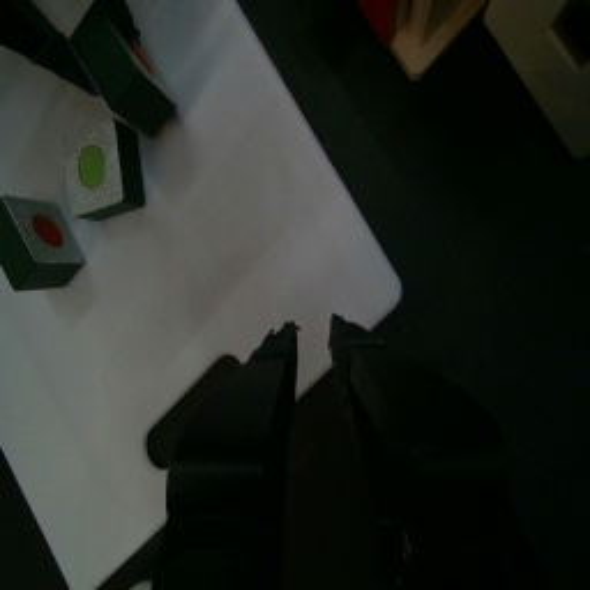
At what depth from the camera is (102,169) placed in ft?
0.70

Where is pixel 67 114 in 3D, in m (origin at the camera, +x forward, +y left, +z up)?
(0.242, 0.155, 0.091)

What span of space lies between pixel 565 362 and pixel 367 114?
155 mm

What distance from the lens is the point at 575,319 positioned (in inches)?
7.83

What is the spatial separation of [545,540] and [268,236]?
20.6cm

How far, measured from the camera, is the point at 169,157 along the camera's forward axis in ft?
0.75

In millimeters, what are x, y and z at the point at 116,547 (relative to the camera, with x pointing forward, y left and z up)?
(244, 123, -130)

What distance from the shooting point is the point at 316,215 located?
21.2cm

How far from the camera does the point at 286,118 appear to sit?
21.4 cm

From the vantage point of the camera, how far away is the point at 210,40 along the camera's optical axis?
222mm

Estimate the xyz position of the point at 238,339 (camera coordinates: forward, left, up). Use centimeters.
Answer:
(22.3, 3.6, -2.2)

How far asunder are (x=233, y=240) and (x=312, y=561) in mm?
159

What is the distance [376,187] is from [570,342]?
0.13 metres

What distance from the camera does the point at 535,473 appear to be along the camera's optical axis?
20.4cm

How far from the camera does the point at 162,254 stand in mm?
231

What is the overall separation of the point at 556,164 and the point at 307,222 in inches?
5.54

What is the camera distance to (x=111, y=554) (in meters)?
0.24

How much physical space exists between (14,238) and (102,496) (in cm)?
13.7
